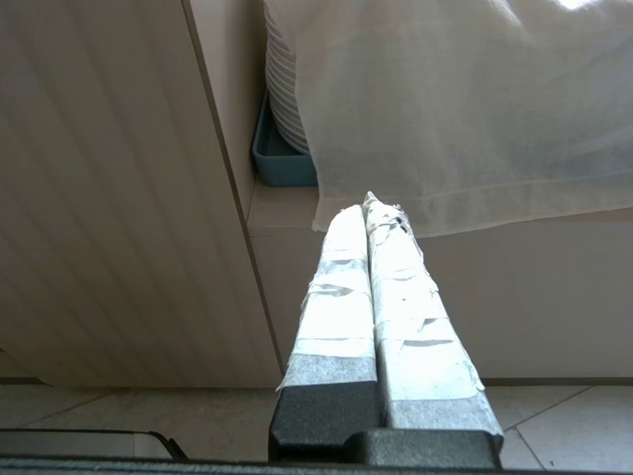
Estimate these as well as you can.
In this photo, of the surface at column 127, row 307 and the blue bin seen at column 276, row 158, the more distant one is the surface at column 127, row 307.
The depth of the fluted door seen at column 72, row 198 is 402 millimetres.
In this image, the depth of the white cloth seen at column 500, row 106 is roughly 387 millimetres.
